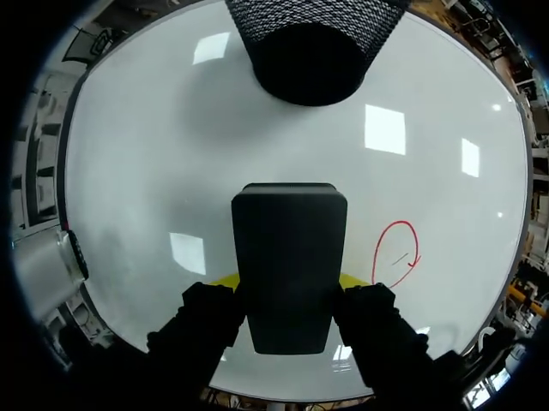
which is deeper the dark rectangular block eraser seen at [289, 266] or the spot at pixel [190, 210]
Reply in plain English.
Between the dark rectangular block eraser seen at [289, 266] and the spot at pixel [190, 210], the object deeper in the scene is the spot at pixel [190, 210].

Need depth of the spot at pixel [301, 126] from the camera. Reply in plain English.
Relative to the camera, the spot at pixel [301, 126] sits at a depth of 4.3 inches.

Any idea how far the spot at pixel [389, 207] is from the spot at pixel [360, 149]? Reply in plain English.
The vector from the spot at pixel [389, 207] to the spot at pixel [360, 149] has a length of 1.8 inches.

